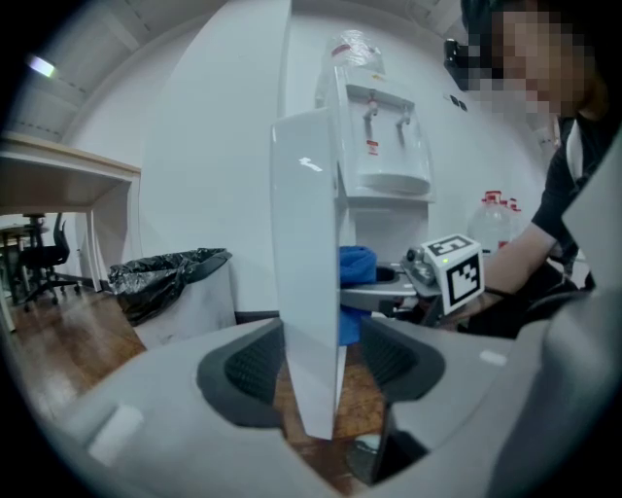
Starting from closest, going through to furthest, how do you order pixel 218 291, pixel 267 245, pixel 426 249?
pixel 426 249 → pixel 218 291 → pixel 267 245

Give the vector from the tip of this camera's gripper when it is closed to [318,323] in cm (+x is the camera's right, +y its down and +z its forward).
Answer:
(-0.6, -0.7, -2.6)

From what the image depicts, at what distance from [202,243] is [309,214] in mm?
395

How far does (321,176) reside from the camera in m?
0.072

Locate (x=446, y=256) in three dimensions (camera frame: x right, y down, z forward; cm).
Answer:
(14.3, 0.9, 12.8)

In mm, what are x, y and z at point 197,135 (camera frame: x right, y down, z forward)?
(-354, -341, 307)

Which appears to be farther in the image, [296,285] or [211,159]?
[211,159]

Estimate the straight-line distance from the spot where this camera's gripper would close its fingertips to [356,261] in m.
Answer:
0.081

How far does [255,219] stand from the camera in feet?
1.168

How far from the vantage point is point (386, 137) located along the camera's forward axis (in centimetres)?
34.7

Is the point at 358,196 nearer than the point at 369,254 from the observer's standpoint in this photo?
No

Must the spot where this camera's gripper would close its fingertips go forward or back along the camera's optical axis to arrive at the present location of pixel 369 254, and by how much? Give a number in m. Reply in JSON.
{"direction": "forward", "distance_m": 0.062}

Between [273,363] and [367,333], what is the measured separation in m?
0.059

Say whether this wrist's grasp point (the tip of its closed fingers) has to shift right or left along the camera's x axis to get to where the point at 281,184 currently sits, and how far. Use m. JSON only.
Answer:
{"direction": "left", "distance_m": 0.026}

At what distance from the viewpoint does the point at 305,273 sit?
8.1cm

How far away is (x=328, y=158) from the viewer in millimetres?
70

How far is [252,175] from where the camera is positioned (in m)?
0.345

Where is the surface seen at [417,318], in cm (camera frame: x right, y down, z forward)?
(13.2, 9.1, 15.6)

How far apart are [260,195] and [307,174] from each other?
0.326m

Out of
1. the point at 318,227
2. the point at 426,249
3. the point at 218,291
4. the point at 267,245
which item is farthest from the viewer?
the point at 267,245

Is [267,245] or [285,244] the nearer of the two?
[285,244]

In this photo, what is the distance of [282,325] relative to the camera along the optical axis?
0.274ft

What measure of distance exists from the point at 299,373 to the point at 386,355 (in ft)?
0.230

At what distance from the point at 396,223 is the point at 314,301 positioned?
447mm

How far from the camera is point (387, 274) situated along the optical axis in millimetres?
203

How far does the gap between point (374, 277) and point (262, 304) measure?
0.320 meters

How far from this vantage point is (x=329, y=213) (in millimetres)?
75
